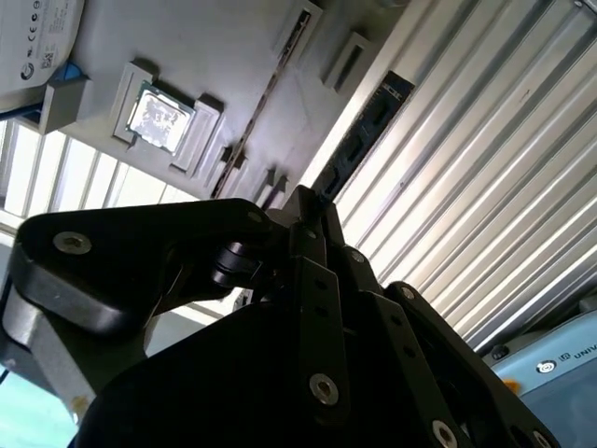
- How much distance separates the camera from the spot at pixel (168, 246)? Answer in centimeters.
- ~8.5 cm
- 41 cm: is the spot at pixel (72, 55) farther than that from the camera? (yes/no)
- no
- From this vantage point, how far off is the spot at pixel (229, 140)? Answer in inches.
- ~10.3 in
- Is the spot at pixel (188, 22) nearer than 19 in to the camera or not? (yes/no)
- yes
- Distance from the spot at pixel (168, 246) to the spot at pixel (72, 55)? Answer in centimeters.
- ~22.1 cm
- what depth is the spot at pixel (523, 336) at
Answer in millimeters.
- ~351 mm
